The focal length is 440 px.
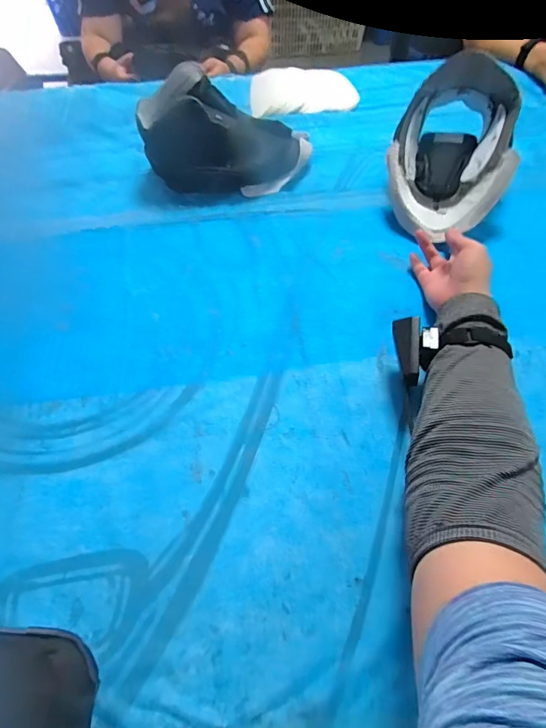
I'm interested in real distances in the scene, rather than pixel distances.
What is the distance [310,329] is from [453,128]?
0.556 meters

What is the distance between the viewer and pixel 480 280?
0.510 m

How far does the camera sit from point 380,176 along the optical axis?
0.737 m

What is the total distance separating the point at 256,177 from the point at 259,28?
860mm

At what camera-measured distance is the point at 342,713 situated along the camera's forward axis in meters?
0.342

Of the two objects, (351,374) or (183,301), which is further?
(183,301)

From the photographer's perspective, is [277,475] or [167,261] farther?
[167,261]

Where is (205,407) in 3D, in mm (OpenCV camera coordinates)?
(-77, 49, 498)

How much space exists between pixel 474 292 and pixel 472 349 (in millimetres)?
103

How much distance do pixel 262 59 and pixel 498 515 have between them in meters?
1.411

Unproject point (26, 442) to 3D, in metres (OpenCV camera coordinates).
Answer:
(-0.269, 0.086, 0.476)

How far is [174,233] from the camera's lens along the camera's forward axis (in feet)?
2.223

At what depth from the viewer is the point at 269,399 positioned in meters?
0.504

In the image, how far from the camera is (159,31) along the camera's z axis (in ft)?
4.153

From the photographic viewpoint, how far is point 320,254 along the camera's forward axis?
2.111 ft

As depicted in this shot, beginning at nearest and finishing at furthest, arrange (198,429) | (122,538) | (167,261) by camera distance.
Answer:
(122,538)
(198,429)
(167,261)

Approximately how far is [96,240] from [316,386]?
1.377 ft

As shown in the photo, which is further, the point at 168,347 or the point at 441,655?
the point at 168,347

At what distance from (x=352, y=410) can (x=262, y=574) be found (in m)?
0.196

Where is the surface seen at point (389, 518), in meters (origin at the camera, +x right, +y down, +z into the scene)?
(0.114, 0.151, 0.426)

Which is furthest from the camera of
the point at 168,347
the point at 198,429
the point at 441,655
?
the point at 168,347

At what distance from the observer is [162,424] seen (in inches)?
19.11

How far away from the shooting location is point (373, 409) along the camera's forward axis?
19.35 inches
